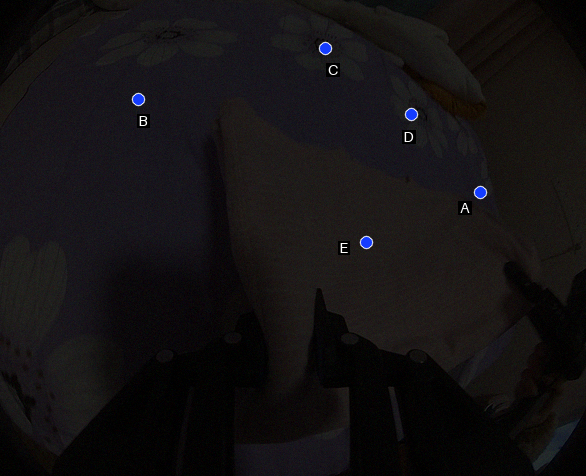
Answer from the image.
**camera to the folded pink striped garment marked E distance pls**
roughly 194 mm

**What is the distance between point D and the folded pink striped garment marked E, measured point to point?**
roughly 435 mm

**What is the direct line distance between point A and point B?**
roughly 904 mm

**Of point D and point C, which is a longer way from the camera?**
point D

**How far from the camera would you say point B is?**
roughly 157 mm

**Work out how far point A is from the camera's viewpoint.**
roughly 565 mm

